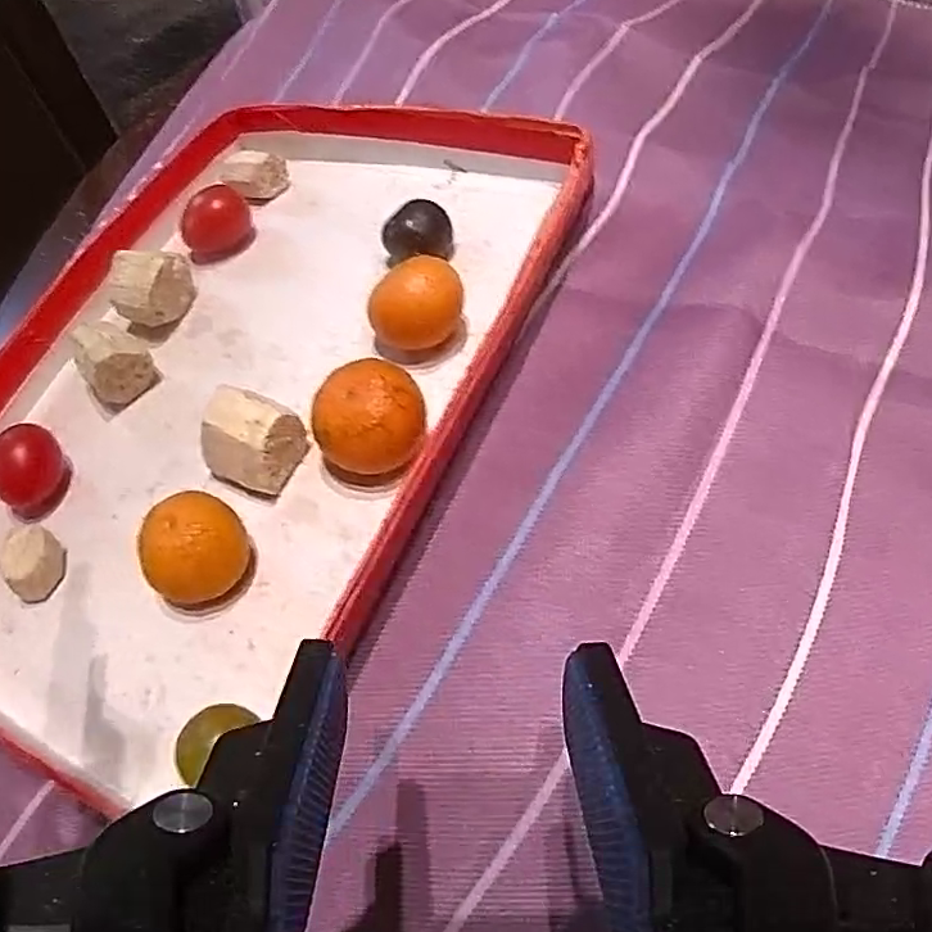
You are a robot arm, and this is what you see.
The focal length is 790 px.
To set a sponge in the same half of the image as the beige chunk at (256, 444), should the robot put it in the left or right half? left
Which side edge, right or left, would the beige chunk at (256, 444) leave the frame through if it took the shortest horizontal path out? left
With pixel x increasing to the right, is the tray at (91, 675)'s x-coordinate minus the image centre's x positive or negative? negative
